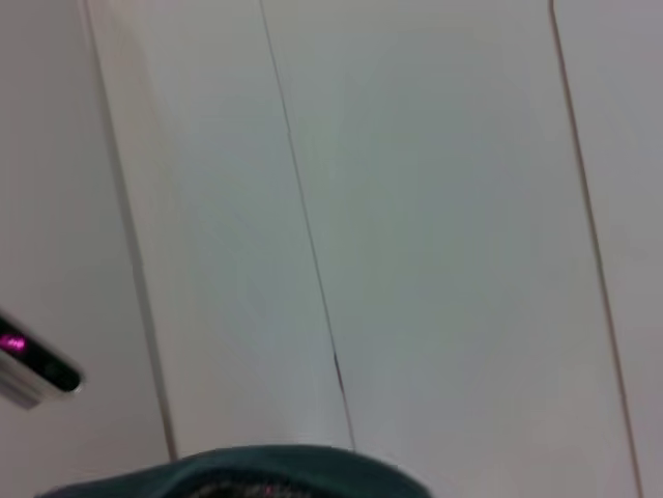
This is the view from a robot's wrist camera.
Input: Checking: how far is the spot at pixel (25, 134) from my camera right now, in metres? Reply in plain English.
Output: The spot at pixel (25, 134) lies at roughly 1.151 m from the camera.
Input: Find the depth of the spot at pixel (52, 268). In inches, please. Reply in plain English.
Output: The camera is separated from the spot at pixel (52, 268) by 46.0 in.
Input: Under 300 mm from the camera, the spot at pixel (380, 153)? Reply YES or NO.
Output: NO
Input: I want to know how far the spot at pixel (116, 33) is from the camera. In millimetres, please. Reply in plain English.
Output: The camera is separated from the spot at pixel (116, 33) by 1062 mm.
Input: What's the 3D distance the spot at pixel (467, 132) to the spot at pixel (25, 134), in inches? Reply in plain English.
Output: The distance separating the spot at pixel (467, 132) and the spot at pixel (25, 134) is roughly 37.1 in.
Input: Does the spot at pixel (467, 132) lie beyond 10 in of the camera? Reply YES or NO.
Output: YES
